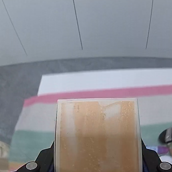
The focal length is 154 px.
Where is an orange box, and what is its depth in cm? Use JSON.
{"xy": [98, 141], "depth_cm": 8.5}
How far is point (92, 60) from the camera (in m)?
1.158
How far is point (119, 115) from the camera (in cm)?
9.0
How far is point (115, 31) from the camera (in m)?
0.961
